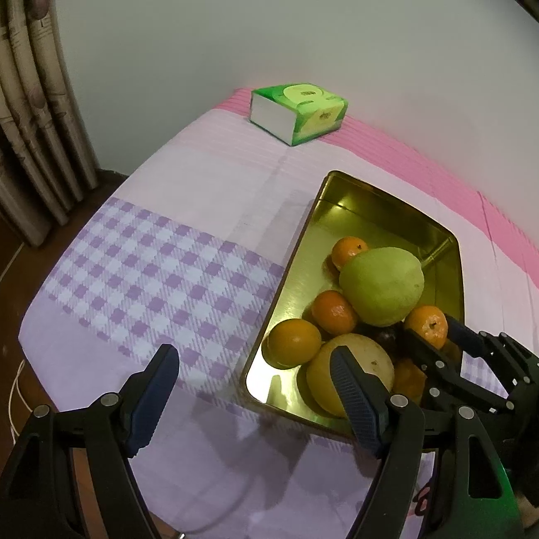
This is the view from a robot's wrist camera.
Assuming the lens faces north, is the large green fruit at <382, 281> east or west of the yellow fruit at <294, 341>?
east
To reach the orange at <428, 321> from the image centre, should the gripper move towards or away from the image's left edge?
away from
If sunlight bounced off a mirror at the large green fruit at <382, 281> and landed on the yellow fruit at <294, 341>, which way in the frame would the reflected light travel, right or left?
left
